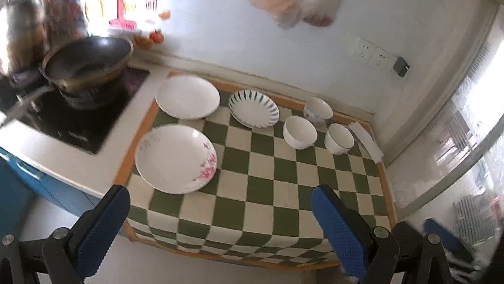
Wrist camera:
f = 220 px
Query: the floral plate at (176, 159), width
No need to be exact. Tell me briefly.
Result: The floral plate at (176, 159) has a width of 216 millimetres.
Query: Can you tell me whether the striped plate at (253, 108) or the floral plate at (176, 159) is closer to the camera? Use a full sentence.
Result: Of the floral plate at (176, 159) and the striped plate at (253, 108), the one nearer the lens is the floral plate.
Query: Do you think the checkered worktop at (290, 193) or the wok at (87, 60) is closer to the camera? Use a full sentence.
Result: Of the two, the checkered worktop at (290, 193) and the wok at (87, 60), the one nearest the camera is the checkered worktop.
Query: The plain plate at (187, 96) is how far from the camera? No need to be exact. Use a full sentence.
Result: Relative to the camera, the plain plate at (187, 96) sits at a depth of 745 millimetres.
